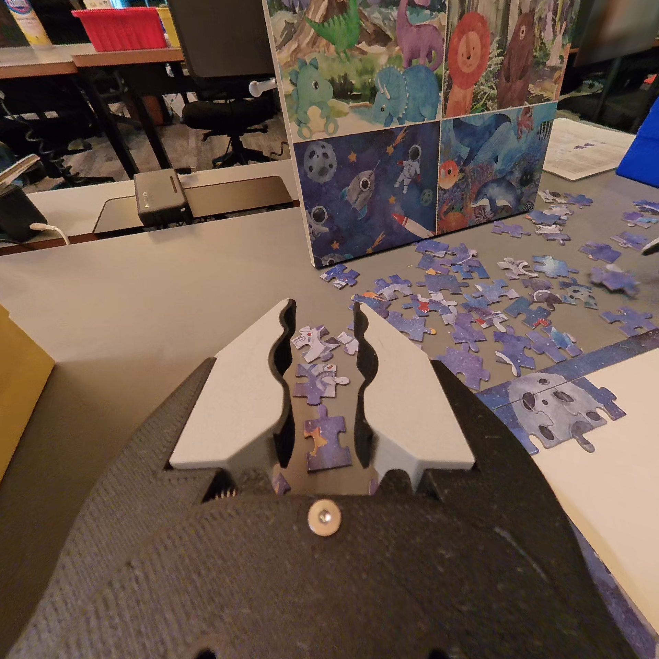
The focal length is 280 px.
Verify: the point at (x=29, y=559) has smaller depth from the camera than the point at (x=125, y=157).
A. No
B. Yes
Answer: B
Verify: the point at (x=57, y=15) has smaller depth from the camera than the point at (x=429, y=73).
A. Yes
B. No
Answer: B
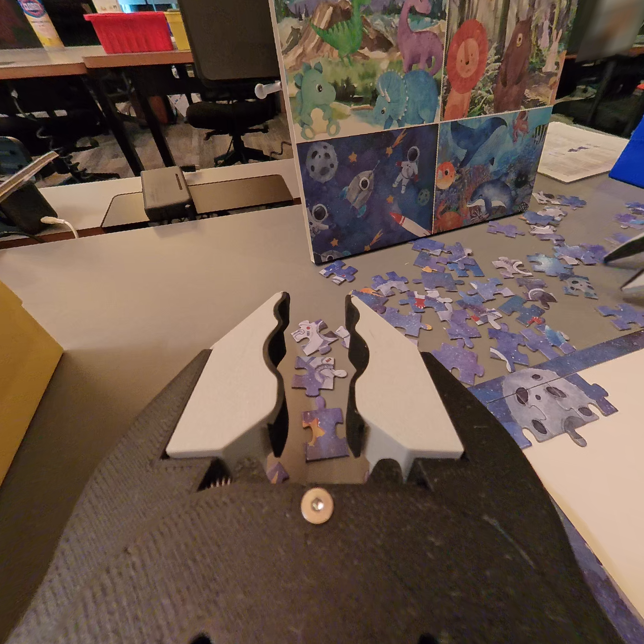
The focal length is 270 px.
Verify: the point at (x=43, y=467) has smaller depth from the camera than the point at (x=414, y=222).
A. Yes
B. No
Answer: A
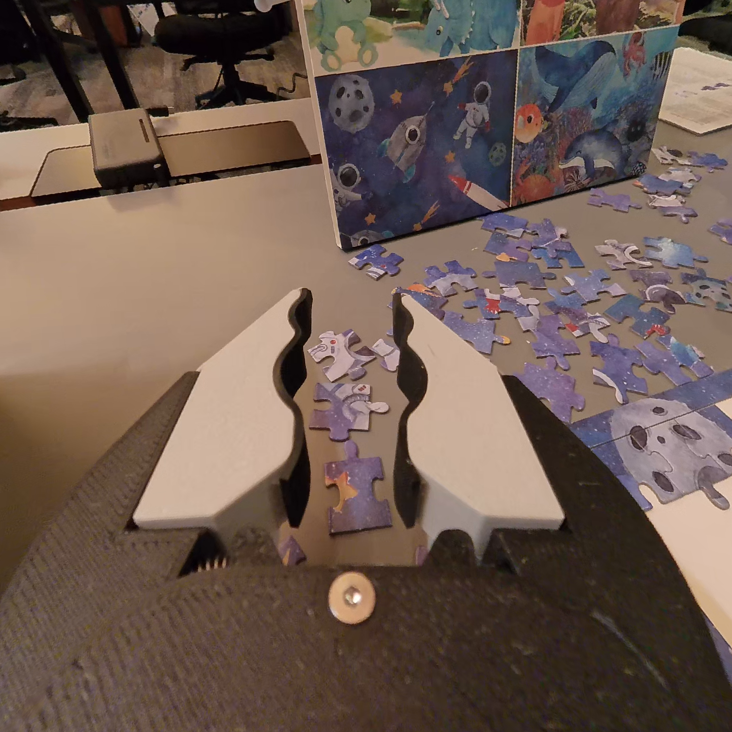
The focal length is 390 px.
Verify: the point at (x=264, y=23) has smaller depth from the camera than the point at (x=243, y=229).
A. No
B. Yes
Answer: A
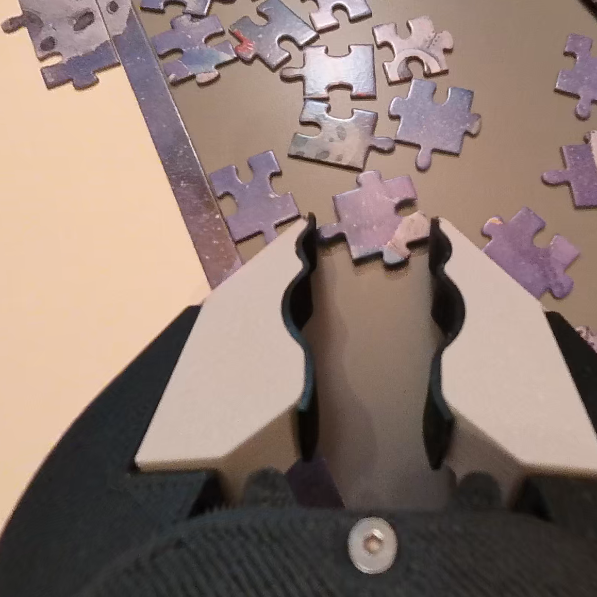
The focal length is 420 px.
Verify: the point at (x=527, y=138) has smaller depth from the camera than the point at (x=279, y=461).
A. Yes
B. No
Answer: B
